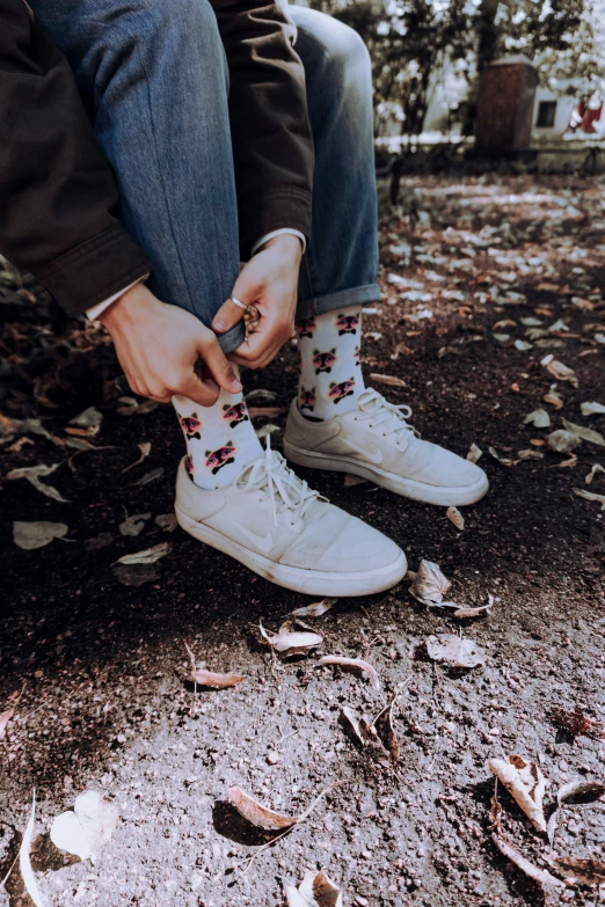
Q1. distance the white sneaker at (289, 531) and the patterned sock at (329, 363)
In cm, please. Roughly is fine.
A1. 27 cm

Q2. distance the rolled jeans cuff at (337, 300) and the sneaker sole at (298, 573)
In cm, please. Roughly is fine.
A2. 38 cm

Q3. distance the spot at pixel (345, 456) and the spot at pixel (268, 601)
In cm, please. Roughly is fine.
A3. 29 cm

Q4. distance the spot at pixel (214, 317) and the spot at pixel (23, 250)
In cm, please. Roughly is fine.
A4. 20 cm

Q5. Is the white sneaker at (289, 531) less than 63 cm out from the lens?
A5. No

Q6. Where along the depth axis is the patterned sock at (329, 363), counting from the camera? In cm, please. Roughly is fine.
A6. 103 cm

